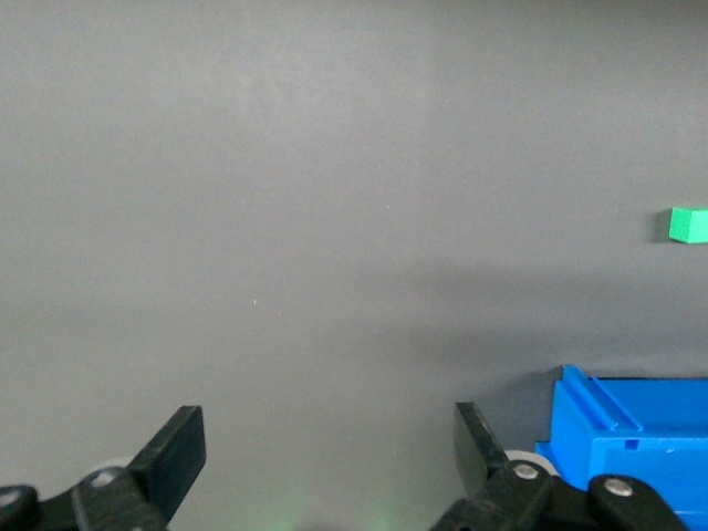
Q: What's the depth of the point at 246,74 in this frame, in millimeters?
A: 492 mm
Q: Give me the direct distance from the point at 341,278 to the point at 115,385. Report lengths in millimeters.
A: 365 mm
Q: What's the distance to the point at 341,278 from the camera position, in millimeters?
A: 544 mm
Q: Which is farther away in this picture, the point at 662,180 or the point at 115,385?
A: the point at 115,385
Q: Estimate how far from the lens the point at 172,19 is. Report lengths in millimeters.
A: 482 mm
Q: Determine whether the point at 9,243 is positioned at a distance of less than 1000 mm from the camera. Yes or no?
A: yes
